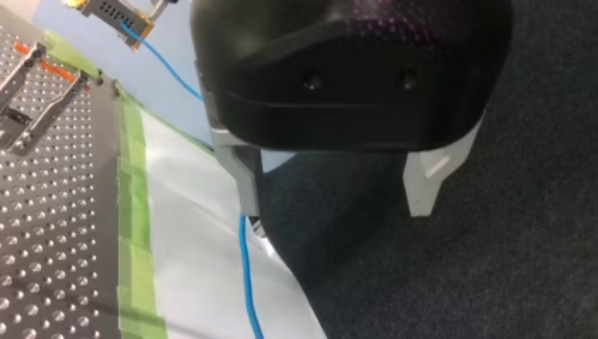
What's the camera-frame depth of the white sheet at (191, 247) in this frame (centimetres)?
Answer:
54.3
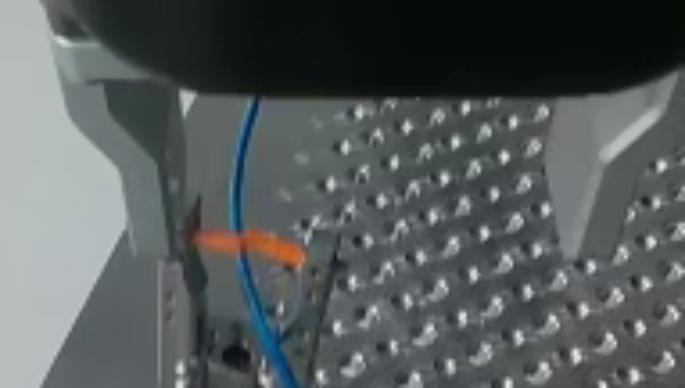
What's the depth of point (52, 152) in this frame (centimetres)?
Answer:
43.8
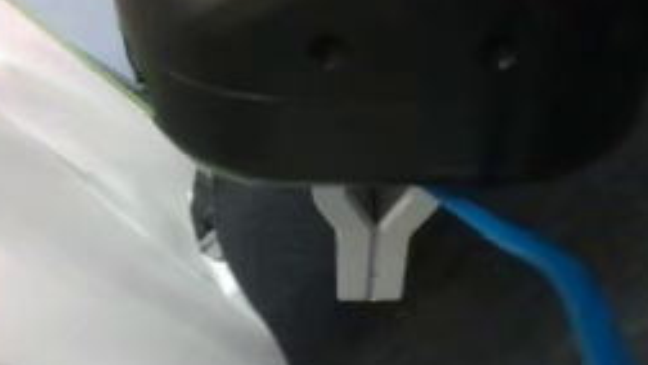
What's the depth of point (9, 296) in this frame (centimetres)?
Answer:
40.6
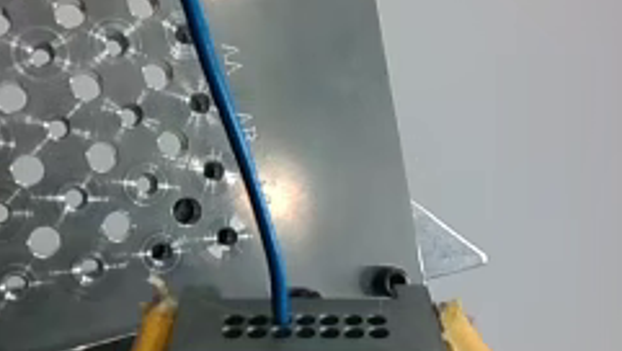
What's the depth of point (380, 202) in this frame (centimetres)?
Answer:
24.6
